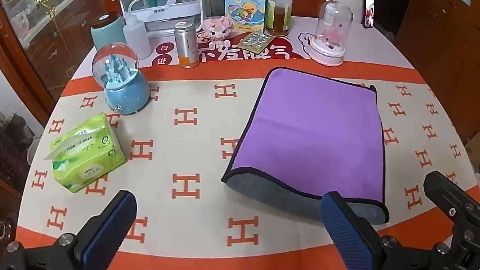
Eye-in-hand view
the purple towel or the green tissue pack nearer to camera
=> Of the purple towel and the green tissue pack, the shallower in depth is the green tissue pack.
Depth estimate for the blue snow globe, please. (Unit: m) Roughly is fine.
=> From where the picture was taken, the blue snow globe is about 0.39 metres away.
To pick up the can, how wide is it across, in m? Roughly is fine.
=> A grasp on the can requires a jaw opening of about 0.05 metres.
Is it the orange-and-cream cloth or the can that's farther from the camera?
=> Of the orange-and-cream cloth and the can, the one farther from the camera is the can.
